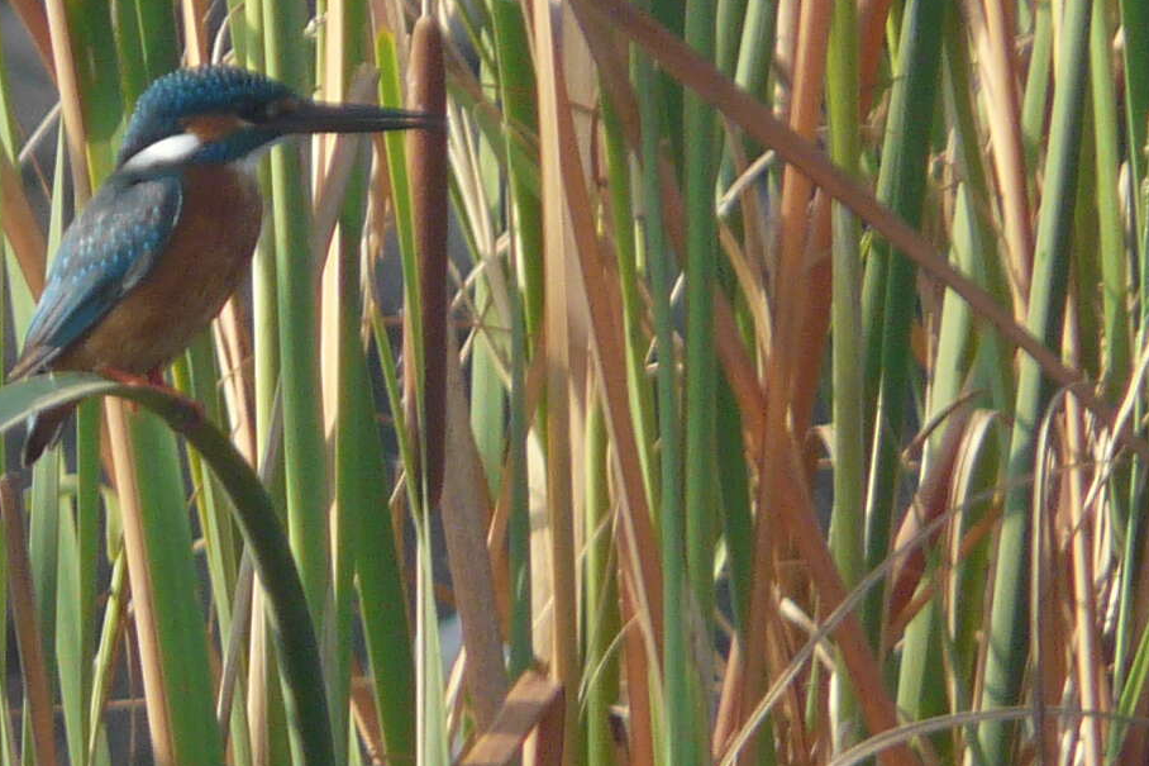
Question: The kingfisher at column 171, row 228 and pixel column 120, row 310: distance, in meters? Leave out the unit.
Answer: 0.034

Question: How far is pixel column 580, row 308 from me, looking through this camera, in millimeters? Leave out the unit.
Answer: 897

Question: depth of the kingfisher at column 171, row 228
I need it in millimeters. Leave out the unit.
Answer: 1031

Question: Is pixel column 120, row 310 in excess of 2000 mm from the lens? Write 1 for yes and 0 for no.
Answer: 0

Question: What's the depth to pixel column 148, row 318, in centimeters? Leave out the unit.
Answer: 104.3

